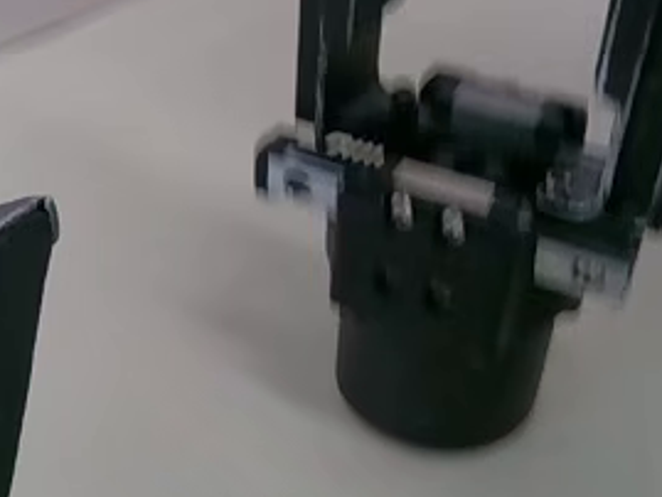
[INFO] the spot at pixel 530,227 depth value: 18 cm
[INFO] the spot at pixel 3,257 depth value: 9 cm
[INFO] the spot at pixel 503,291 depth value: 19 cm
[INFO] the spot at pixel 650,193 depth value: 17 cm
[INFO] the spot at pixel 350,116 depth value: 19 cm
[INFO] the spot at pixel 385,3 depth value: 19 cm
